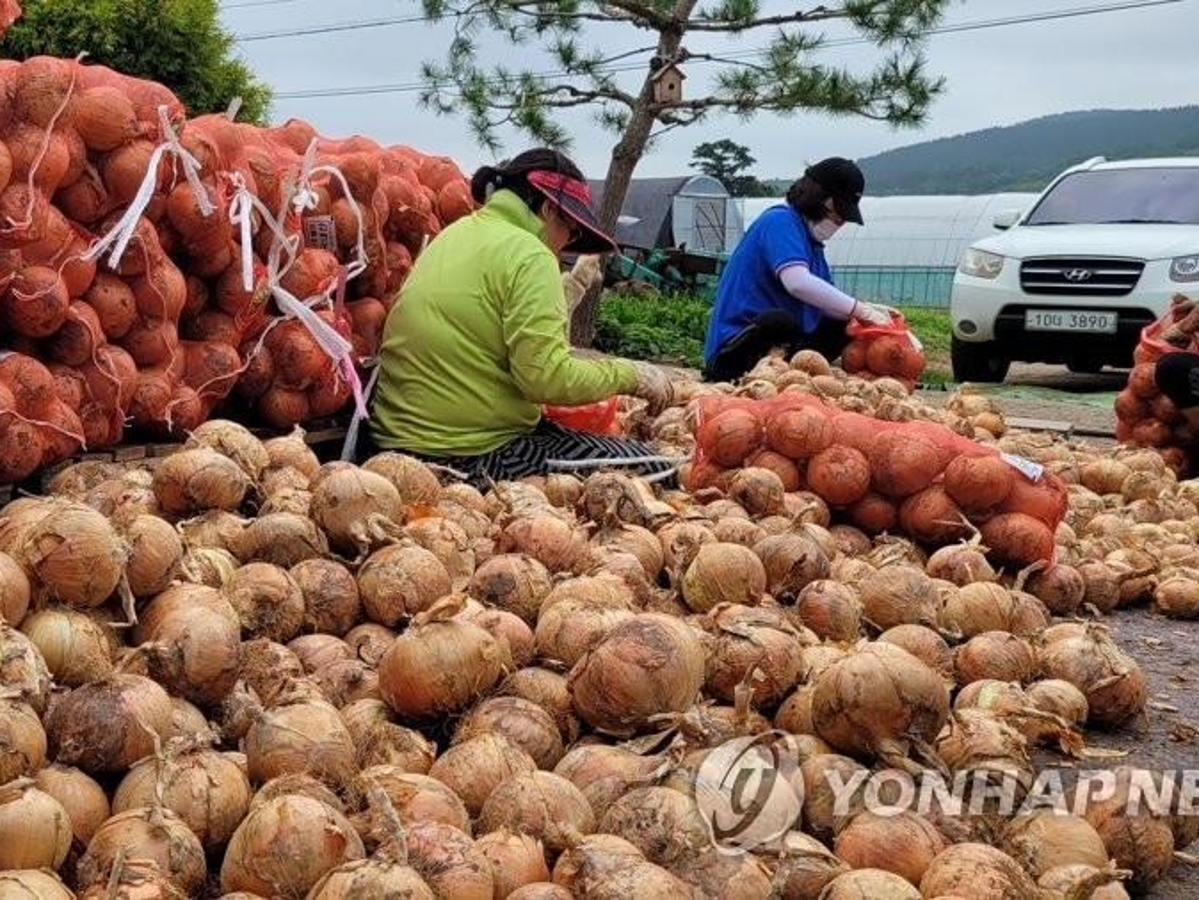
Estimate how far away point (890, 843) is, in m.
2.21
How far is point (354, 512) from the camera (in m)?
3.44
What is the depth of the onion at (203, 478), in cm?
351.6
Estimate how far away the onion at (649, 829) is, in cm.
213.5
